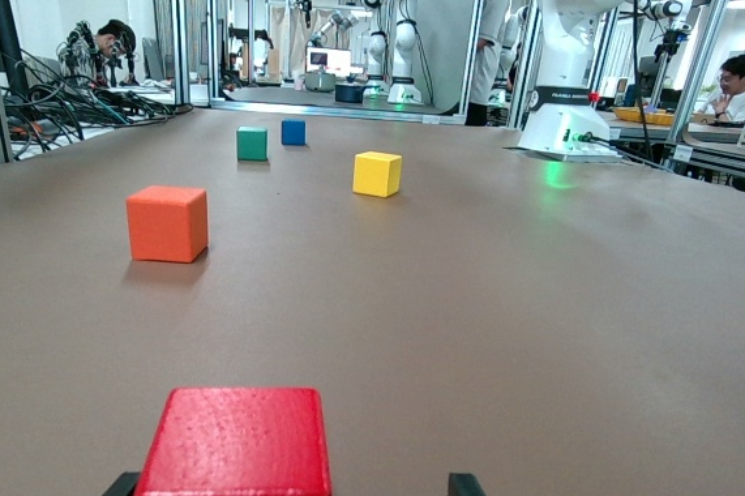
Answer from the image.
If the gripper shifted slightly left, as seen from its camera, would its distance to the orange block near (166, 216) become smaller or larger?
Smaller

If horizontal pixel positions are counted from the image's left edge, is the orange block near (166, 216)'s value smaller or larger than the gripper's?
Smaller

Someone says the orange block near (166, 216) is nearer to the camera than the red block near (232, 491). Are they right?
No

